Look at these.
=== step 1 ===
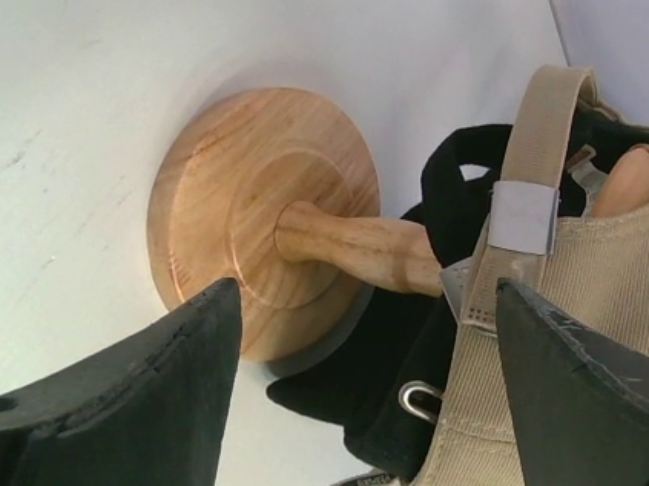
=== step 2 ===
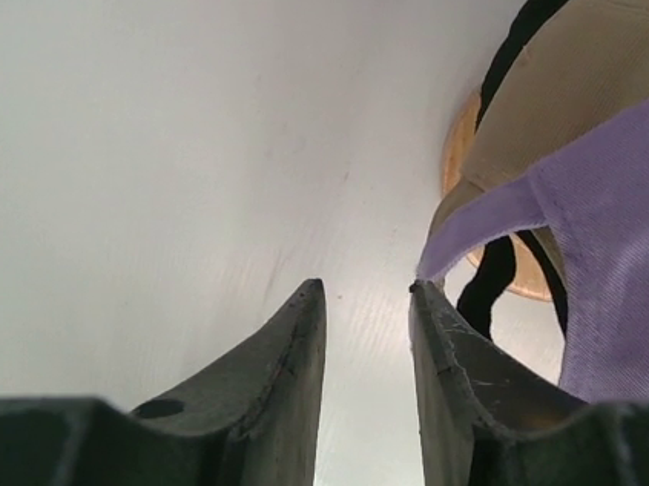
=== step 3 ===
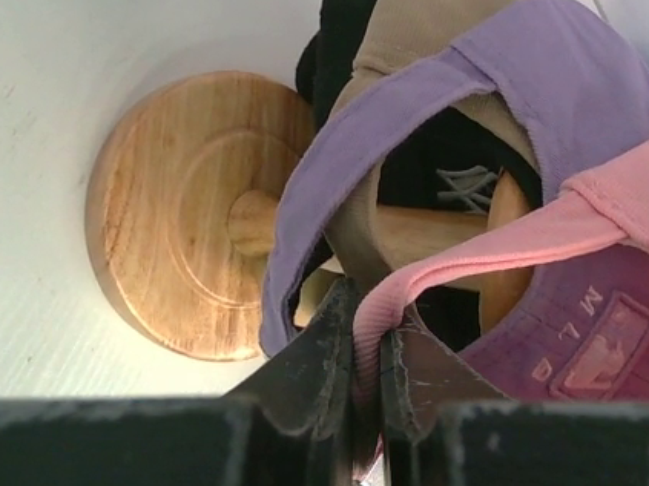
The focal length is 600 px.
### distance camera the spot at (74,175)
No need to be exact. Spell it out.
twenty-eight centimetres

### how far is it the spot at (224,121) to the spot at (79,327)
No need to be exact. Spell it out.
twelve centimetres

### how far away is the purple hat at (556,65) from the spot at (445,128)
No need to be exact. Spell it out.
four centimetres

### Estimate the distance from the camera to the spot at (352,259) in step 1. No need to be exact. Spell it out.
twenty-nine centimetres

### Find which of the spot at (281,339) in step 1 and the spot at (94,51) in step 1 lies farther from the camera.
the spot at (281,339) in step 1

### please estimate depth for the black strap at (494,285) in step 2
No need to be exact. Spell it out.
twenty centimetres

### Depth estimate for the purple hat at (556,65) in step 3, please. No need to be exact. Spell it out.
seventeen centimetres

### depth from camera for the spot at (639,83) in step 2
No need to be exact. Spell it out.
fifteen centimetres

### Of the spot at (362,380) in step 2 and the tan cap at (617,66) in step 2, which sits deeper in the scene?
the spot at (362,380) in step 2

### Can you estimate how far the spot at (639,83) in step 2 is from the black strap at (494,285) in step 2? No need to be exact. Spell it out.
eight centimetres

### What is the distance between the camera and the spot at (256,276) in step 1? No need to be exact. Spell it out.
thirty-two centimetres

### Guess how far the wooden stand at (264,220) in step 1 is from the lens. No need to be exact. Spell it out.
thirty-two centimetres

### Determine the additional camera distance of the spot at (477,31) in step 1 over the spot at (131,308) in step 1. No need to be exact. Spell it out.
eighteen centimetres

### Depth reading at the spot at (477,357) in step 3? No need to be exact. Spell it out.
seventeen centimetres

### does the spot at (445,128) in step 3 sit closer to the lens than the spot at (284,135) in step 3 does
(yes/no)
yes

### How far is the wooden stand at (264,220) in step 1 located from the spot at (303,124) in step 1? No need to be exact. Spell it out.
six centimetres

